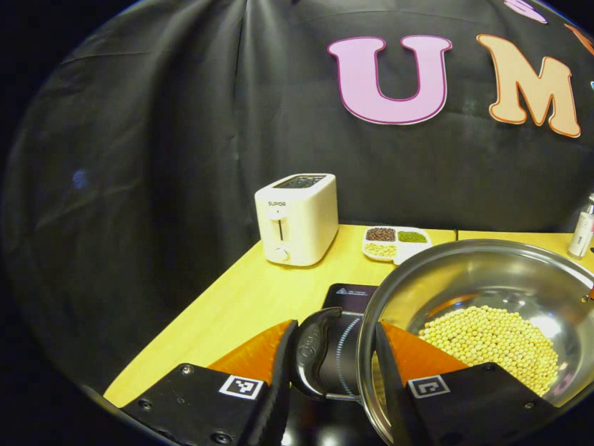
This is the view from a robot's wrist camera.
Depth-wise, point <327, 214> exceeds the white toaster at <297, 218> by 8.7 cm.
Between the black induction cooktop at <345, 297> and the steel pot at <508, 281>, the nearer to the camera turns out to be the steel pot.
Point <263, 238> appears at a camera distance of 44.9 cm.
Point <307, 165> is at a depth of 62.5 cm.
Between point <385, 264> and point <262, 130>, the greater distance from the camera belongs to point <262, 130>.
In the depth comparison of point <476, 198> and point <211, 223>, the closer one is point <476, 198>.
